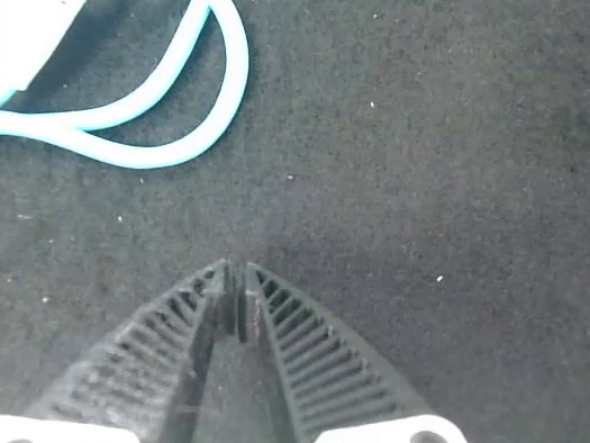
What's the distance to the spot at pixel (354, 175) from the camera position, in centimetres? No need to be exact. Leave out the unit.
14
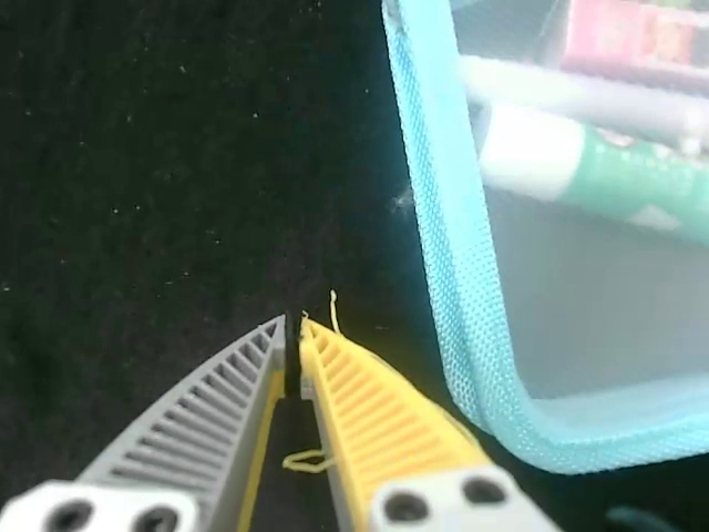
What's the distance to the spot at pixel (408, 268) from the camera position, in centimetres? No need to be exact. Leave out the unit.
15
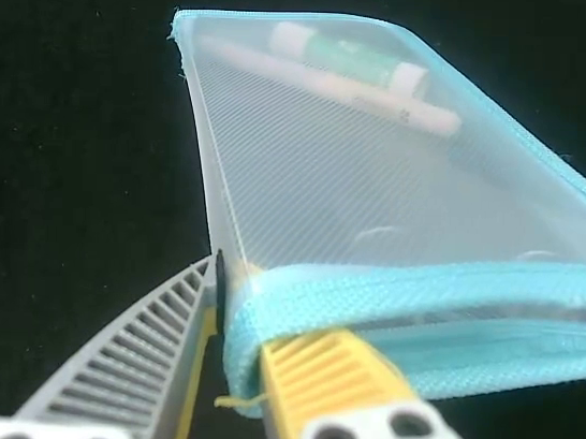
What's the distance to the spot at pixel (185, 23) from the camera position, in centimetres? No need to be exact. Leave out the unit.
27
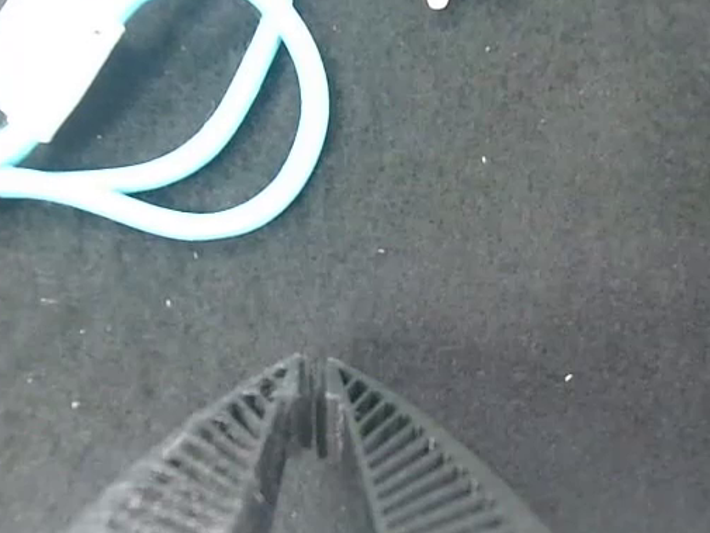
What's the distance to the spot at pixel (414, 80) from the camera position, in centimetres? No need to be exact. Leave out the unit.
14
